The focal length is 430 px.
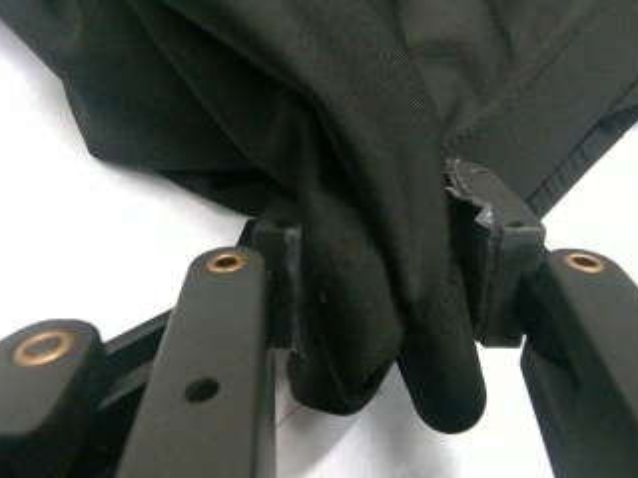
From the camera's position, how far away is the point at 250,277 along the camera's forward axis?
65 millimetres

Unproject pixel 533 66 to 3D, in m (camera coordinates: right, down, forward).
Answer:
(0.052, -0.042, 0.101)

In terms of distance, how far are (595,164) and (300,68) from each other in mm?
117

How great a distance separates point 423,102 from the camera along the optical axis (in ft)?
0.236

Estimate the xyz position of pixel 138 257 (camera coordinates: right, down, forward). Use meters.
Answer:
(-0.040, 0.004, 0.099)

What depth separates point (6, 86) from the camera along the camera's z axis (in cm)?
10.8

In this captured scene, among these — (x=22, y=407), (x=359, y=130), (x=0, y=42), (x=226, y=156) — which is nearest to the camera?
(x=22, y=407)

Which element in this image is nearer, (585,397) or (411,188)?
(585,397)

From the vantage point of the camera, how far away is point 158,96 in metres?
0.087

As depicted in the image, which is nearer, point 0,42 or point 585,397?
point 585,397

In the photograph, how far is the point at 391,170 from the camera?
6.9 cm

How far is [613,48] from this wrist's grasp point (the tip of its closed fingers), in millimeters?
79

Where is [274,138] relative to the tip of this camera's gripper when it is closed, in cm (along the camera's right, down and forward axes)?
(-2.1, -1.4, -2.8)

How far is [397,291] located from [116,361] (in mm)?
41

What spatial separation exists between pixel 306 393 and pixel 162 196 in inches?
2.26

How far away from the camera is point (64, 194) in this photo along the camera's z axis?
3.98 inches

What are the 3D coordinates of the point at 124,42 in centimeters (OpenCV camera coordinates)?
(-3.6, -3.7, 8.4)

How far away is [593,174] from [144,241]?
134 mm

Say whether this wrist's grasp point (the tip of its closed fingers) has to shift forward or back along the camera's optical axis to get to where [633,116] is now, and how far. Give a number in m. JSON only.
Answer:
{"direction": "forward", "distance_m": 0.025}

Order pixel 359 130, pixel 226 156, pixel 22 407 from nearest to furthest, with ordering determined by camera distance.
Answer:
pixel 22 407 < pixel 359 130 < pixel 226 156

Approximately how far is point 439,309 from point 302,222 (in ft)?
0.086

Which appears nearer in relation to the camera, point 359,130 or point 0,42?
point 359,130

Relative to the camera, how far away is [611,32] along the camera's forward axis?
0.354ft

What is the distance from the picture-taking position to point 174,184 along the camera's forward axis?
0.103 metres

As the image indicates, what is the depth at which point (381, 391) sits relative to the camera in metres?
0.097

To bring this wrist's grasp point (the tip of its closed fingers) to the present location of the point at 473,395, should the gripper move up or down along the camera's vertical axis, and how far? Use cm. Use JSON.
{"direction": "down", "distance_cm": 3.1}

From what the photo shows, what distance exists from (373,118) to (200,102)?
37mm
